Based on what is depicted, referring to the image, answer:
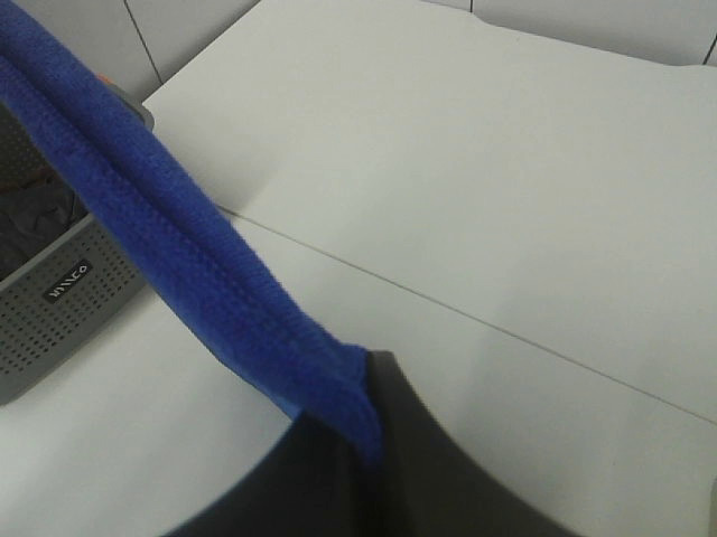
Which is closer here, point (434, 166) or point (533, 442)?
point (533, 442)

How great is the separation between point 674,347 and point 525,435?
0.189 m

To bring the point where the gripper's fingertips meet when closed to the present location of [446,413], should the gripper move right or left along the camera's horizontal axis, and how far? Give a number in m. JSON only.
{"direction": "right", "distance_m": 0.090}

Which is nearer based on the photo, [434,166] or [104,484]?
[104,484]

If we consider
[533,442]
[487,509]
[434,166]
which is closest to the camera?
[487,509]

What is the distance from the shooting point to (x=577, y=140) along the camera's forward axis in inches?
30.41

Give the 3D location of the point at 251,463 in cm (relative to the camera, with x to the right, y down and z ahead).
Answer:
(-10.9, 21.8, 57.2)

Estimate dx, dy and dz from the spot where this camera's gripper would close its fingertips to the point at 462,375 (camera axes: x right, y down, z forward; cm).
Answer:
(11.1, 10.4, 48.2)

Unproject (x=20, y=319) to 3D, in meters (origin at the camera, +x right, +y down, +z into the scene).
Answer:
(-0.336, 0.070, 0.563)

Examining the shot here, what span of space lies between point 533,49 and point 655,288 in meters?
0.443

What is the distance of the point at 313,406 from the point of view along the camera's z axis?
0.091 meters

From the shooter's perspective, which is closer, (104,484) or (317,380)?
(317,380)

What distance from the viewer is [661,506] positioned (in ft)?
1.691

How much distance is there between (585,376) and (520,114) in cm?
39.6

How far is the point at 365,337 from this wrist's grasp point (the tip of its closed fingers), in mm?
525

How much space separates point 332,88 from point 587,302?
0.502 meters

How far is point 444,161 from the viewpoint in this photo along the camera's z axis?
2.547 ft

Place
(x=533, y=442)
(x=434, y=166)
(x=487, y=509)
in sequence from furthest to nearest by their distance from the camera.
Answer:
(x=434, y=166) → (x=533, y=442) → (x=487, y=509)

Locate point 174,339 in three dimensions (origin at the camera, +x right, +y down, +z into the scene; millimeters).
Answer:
(-217, 107, 663)

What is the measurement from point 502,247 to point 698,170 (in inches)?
10.94

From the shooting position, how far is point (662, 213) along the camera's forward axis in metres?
0.692

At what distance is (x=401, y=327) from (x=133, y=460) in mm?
316

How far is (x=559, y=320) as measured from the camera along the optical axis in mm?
626

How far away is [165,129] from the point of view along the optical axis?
0.874m

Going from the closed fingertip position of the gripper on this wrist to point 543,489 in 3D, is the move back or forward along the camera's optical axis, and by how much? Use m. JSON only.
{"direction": "forward", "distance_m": 0.412}

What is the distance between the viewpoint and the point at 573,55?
2.859ft

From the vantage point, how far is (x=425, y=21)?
3.146ft
